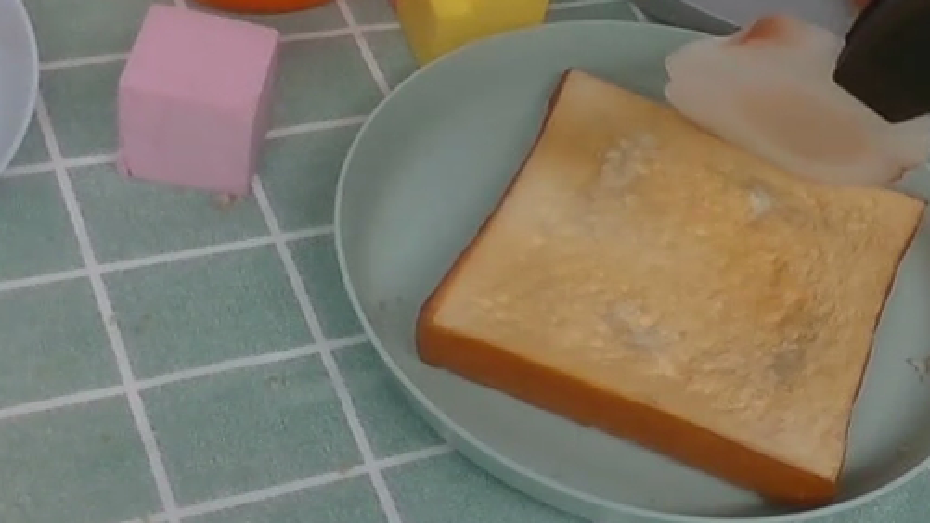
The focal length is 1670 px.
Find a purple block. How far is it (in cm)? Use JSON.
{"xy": [197, 76], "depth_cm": 45.7}
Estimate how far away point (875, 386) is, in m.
0.482
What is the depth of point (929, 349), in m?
0.497
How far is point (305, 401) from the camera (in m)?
0.438
